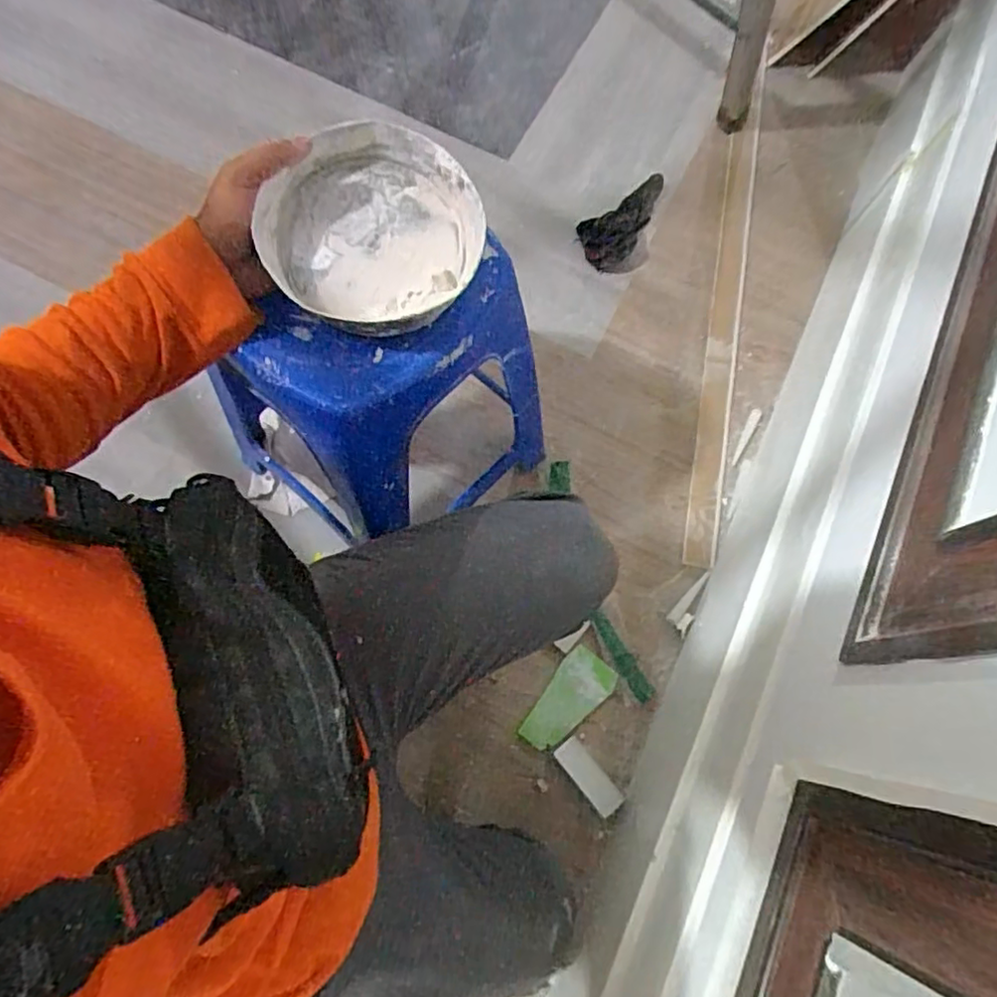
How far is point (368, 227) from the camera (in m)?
0.49
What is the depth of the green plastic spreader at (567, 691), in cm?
88.2
